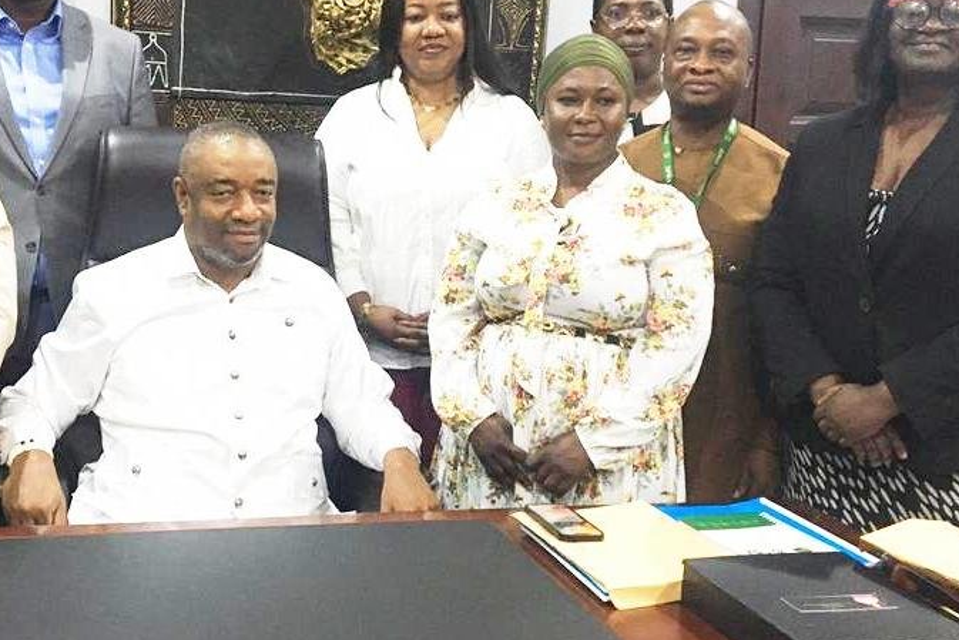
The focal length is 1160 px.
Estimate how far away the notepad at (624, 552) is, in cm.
154.0
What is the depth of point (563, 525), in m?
1.630
